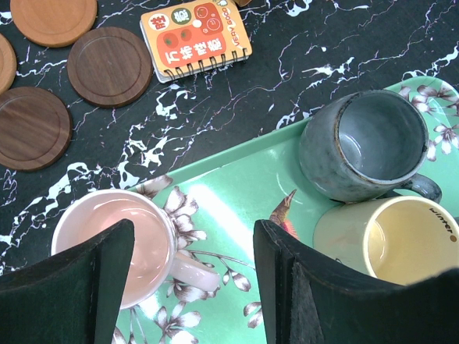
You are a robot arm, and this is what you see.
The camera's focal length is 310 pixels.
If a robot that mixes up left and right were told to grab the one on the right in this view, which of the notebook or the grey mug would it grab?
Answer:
the notebook
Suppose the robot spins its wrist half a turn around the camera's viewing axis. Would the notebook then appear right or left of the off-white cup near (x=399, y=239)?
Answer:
right
